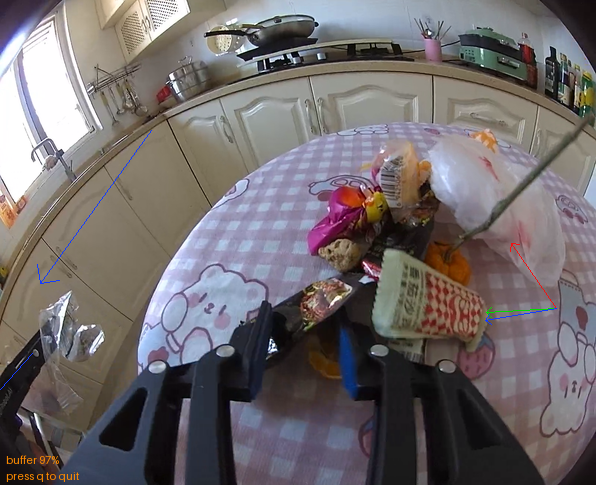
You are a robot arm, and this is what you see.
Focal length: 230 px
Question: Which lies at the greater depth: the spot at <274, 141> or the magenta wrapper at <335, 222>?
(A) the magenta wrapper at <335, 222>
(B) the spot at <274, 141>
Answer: B

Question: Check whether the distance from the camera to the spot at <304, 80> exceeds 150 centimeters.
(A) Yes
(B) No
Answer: B

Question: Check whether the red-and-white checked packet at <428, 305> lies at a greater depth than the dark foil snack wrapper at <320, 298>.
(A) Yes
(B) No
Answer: B

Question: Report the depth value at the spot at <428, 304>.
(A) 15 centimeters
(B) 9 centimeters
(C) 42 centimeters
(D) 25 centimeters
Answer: B

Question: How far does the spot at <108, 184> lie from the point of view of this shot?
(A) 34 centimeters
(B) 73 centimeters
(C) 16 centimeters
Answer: B

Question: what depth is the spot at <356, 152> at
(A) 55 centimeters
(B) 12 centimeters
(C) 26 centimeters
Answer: C

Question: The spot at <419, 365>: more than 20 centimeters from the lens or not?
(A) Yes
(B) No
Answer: B

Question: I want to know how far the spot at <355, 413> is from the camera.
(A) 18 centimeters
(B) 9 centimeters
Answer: B

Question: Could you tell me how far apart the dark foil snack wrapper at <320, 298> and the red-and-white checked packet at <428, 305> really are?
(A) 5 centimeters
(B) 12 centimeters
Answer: A

